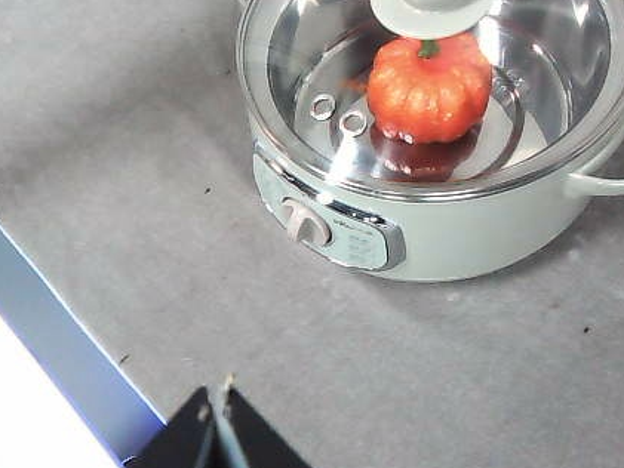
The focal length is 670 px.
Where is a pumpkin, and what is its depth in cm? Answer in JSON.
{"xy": [430, 88], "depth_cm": 43.6}
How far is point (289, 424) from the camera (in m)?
0.47
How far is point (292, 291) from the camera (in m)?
0.51
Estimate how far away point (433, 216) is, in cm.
38.3
